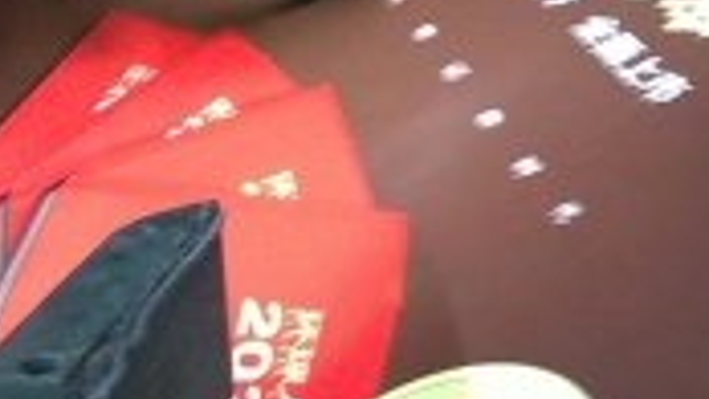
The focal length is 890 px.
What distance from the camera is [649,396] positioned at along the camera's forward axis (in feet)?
0.326

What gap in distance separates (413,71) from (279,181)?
29 mm

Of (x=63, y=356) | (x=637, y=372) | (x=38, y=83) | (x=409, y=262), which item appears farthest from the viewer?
(x=38, y=83)

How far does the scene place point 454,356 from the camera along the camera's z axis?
113 mm

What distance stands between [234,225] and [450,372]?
1.68 inches

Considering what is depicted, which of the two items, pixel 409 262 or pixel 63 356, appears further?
pixel 409 262

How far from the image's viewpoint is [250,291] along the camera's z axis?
0.418ft

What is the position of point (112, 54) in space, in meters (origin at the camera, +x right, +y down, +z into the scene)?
(-0.046, -0.028, 0.175)

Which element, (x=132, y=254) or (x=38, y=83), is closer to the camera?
(x=132, y=254)

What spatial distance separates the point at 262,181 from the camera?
0.141 meters

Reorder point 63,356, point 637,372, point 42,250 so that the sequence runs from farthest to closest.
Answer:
1. point 42,250
2. point 637,372
3. point 63,356

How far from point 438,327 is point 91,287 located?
0.050 meters

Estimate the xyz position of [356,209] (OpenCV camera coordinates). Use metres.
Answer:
(0.001, 0.002, 0.132)

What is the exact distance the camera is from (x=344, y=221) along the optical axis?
0.131 meters

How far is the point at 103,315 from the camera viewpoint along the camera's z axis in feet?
0.247

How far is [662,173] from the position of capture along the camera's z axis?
11.7 cm

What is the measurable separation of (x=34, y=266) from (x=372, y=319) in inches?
2.23

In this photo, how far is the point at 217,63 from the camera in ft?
0.537

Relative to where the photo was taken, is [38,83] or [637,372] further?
[38,83]

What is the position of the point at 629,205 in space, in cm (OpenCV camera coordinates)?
(3.7, 0.1, 11.5)

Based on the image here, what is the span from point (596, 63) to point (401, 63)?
0.033 metres

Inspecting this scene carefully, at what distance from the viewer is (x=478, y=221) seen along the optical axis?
12.3 cm
